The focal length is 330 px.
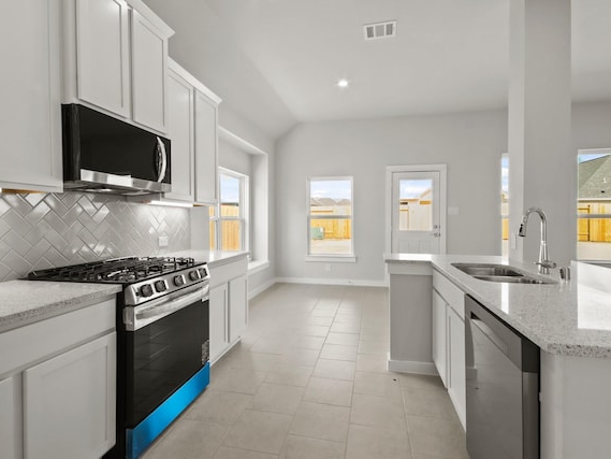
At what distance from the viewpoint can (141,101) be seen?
208 centimetres

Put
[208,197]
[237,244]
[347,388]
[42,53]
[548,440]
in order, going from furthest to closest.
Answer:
[237,244] → [208,197] → [347,388] → [42,53] → [548,440]

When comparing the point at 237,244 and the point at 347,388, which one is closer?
the point at 347,388

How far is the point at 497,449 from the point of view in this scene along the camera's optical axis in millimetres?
1188

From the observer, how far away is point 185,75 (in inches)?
105

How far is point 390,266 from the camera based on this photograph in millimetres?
2687

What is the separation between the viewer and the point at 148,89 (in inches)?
84.5

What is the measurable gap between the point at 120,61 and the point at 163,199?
94 centimetres

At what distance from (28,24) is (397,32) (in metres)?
2.95

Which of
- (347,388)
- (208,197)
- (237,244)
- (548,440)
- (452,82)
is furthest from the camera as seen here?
(237,244)

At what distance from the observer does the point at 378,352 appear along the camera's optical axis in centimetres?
305

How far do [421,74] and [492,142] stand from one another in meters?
2.16

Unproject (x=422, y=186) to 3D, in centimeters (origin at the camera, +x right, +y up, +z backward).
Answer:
(205, 75, -574)

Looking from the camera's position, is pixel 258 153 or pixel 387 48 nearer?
pixel 387 48

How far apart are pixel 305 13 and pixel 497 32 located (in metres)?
1.91

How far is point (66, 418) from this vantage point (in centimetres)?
135

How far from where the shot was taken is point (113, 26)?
1849 millimetres

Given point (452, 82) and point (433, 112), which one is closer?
point (452, 82)

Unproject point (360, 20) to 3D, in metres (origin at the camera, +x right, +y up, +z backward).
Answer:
(0.50, 1.92, -3.02)

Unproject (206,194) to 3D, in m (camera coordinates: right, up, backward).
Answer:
(-0.92, 0.33, -3.05)

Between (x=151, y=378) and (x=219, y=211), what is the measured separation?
3203mm

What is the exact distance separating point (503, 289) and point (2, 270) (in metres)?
2.42

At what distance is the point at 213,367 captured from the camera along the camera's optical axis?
2.73m
